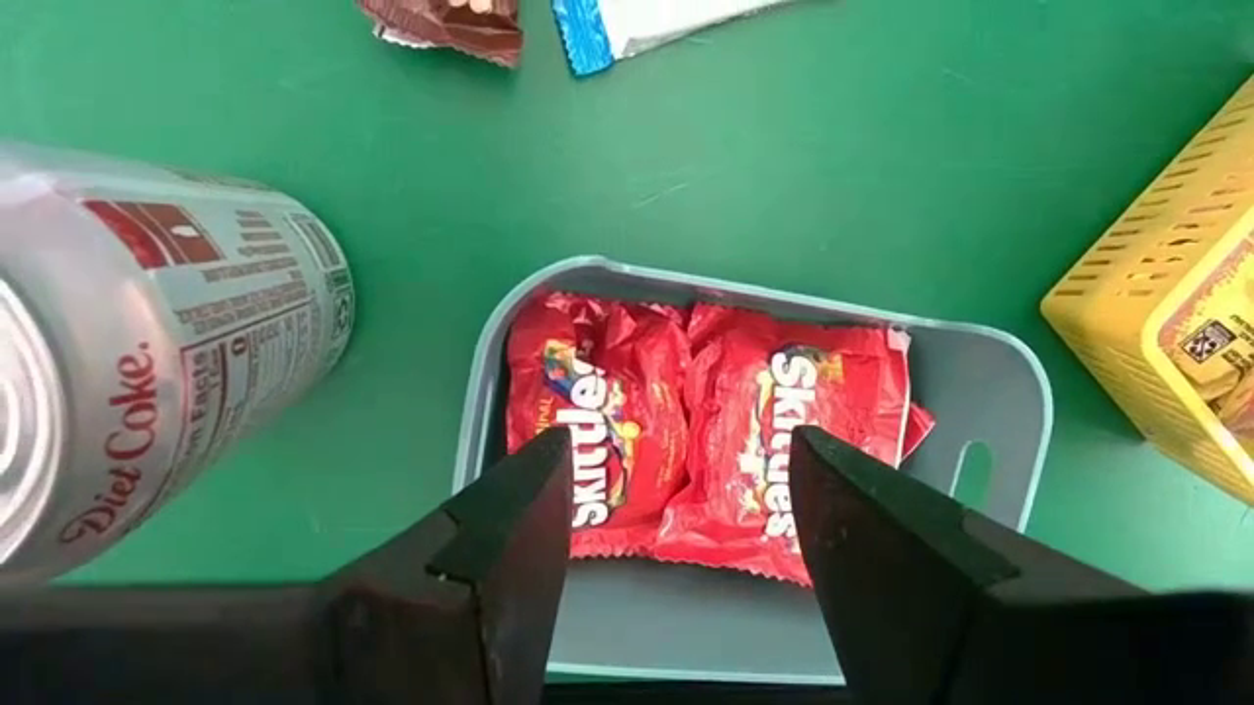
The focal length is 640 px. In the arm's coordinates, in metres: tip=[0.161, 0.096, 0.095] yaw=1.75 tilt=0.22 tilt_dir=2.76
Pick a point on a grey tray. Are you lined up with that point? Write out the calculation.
Grey tray: at (980, 423)
Going straight down, the gripper lands at: (633, 377)
Offset right in the picture ≈ 0.105 m
Offset up in the picture ≈ -0.016 m
Picture right, in the arm's axes = (cos(yaw), sin(yaw)) = (cos(1.75), sin(1.75)) = (-0.178, 0.984)
Picture up, in the arm's axes = (-sin(yaw), cos(yaw)) = (-0.984, -0.178)
Move = offset right × picture right + offset up × picture up = 0.105 × (-0.178, 0.984) + (-0.016) × (-0.984, -0.178) = (-0.003, 0.106) m
New position = tip + move = (0.161, 0.096) + (-0.003, 0.106) = (0.158, 0.202) m
Distance to move = √((-0.003)² + 0.106²) = 0.106 m
Lined up (within 0.02 m)? 0.106 ≥ 0.02, so no
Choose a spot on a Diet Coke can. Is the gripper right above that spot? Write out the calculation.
Diet Coke can: at (136, 335)
Going straight down, the gripper lands at: (633, 377)
Offset right in the picture ≈ -0.077 m
Offset up in the picture ≈ 0.025 m
Picture right, in the arm's axes = (cos(yaw), sin(yaw)) = (cos(1.75), sin(1.75)) = (-0.178, 0.984)
Picture up, in the arm's axes = (-sin(yaw), cos(yaw)) = (-0.984, -0.178)
Move = offset right × picture right + offset up × picture up = -0.077 × (-0.178, 0.984) + 0.025 × (-0.984, -0.178) = (-0.011, -0.080) m
New position = tip + move = (0.161, 0.096) + (-0.011, -0.080) = (0.150, 0.016) m
Distance to move = √((-0.011)² + (-0.080)²) = 0.081 m
Lined up (within 0.02 m)? 0.081 ≥ 0.02, so no
